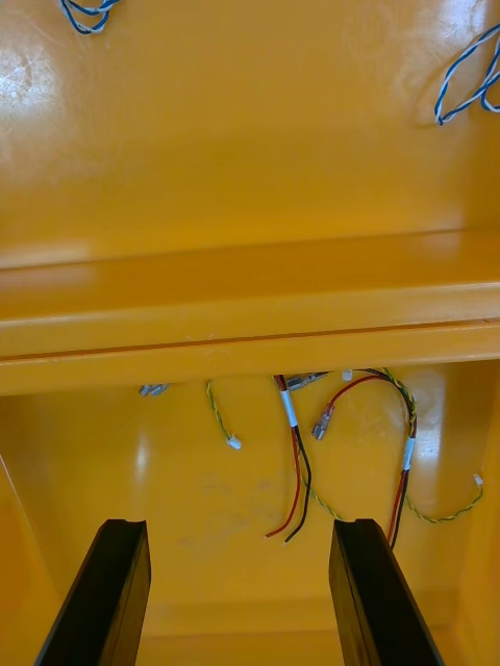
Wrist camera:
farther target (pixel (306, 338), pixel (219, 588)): Pixel (219, 588).
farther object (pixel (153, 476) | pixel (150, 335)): Pixel (153, 476).
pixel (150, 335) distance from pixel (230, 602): 25.7 cm.
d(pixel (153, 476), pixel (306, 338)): 16.0 cm.
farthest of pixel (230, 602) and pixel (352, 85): Pixel (230, 602).
